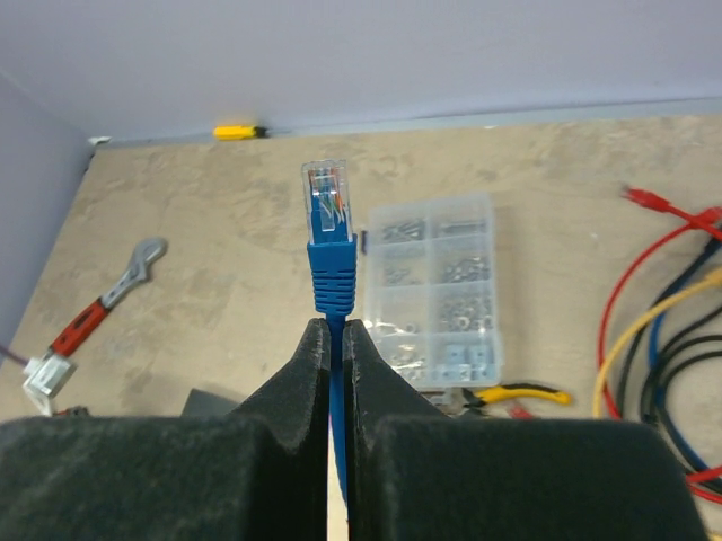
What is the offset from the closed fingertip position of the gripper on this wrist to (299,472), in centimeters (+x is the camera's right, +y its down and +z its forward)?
(0.2, -0.9, -10.2)

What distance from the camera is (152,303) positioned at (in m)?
0.675

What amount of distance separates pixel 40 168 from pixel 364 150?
0.591 m

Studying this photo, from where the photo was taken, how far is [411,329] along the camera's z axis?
1.608 ft

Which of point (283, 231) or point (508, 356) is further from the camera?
point (283, 231)

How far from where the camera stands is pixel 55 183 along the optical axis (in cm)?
85.4

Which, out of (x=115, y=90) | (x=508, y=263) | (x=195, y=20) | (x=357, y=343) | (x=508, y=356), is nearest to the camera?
(x=357, y=343)

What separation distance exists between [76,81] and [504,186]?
0.662 meters

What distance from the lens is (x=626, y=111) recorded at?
54.4cm

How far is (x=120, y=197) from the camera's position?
31.18 inches

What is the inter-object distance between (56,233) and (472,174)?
0.734m

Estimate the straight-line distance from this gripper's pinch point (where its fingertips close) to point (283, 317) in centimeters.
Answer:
45.4

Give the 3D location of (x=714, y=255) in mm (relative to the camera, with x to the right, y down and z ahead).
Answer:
(323, -14, 456)

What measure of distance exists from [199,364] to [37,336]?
32.2cm

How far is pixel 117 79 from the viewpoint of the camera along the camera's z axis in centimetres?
71.6

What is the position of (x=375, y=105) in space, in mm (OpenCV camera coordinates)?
(18, -219, 653)

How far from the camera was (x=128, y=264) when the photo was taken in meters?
0.723

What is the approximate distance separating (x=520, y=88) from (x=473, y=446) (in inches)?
24.06

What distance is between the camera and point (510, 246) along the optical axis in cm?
52.9

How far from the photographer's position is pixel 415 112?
0.641 metres

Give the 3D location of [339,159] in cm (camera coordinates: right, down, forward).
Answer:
(-3.0, -14.9, 65.9)

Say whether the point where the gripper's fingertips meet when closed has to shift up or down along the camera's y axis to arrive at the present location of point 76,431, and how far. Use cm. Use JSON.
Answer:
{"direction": "up", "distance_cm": 1.7}

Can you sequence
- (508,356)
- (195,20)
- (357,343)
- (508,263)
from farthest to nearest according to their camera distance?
(195,20) → (508,263) → (508,356) → (357,343)

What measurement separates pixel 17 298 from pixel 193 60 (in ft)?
1.680

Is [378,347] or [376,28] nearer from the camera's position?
[378,347]

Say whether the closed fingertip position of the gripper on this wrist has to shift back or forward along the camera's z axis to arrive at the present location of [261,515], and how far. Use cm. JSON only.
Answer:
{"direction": "back", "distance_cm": 11.4}

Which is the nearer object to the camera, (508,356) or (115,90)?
(508,356)
